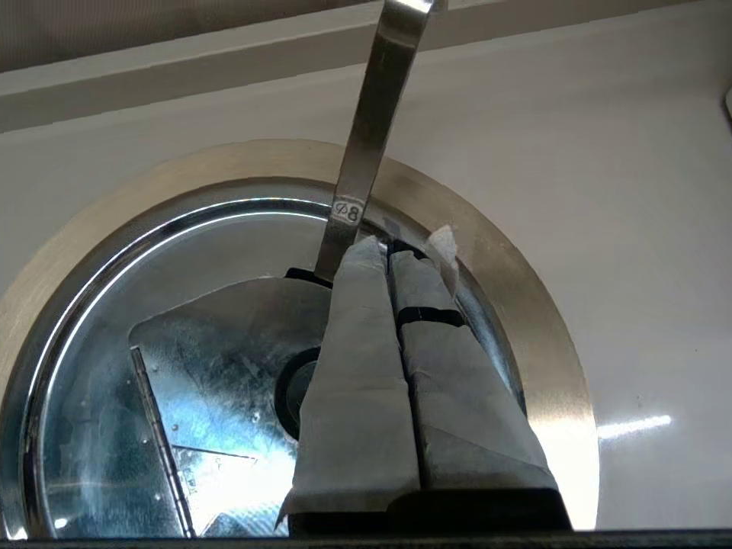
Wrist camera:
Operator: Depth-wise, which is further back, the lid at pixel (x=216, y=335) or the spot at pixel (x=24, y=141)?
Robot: The spot at pixel (x=24, y=141).
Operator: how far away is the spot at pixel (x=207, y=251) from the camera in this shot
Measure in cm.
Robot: Around 24.1 cm.
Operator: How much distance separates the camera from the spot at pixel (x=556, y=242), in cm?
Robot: Around 24.2 cm.
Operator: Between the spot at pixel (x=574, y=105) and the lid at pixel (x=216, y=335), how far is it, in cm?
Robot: Around 21.9 cm.
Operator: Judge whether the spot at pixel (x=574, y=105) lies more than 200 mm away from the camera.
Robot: Yes.
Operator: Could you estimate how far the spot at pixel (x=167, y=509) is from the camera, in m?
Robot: Around 0.211 m.
